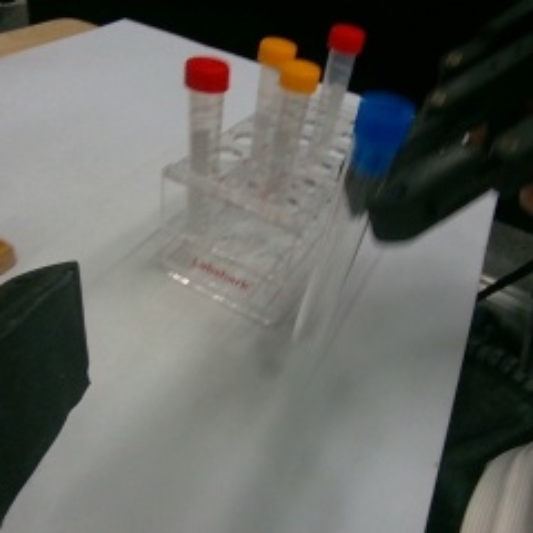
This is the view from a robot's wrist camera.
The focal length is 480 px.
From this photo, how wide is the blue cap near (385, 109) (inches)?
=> 0.6 in.
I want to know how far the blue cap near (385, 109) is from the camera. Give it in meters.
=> 0.140 m.
